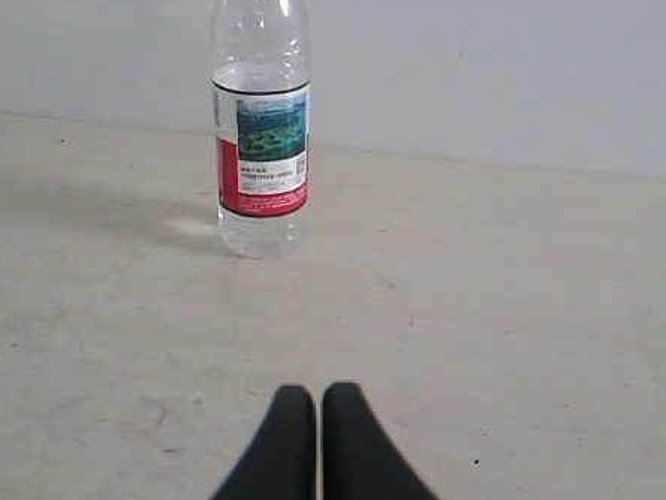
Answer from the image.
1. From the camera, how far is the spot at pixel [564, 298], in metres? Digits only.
0.496
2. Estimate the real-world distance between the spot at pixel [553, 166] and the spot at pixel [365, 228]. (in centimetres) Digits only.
20.7
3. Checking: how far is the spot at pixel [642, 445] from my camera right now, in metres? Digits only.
0.384
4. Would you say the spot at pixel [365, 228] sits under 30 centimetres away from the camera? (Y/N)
N.
